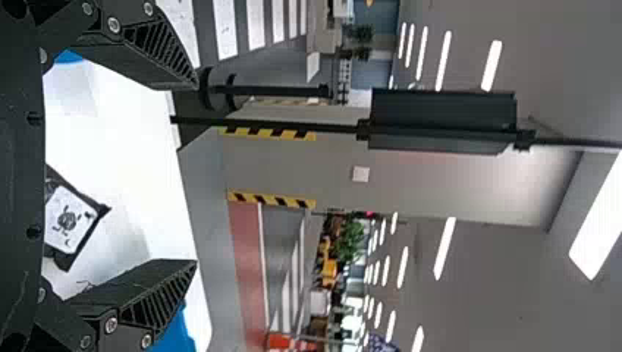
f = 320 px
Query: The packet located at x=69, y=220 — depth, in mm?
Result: 356
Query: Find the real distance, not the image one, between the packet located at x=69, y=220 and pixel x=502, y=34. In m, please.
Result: 4.457
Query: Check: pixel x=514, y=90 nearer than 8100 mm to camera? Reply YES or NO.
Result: YES
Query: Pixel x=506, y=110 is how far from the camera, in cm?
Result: 154.8
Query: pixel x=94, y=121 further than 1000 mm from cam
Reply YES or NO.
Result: NO
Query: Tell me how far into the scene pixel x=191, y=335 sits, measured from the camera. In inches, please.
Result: 30.0
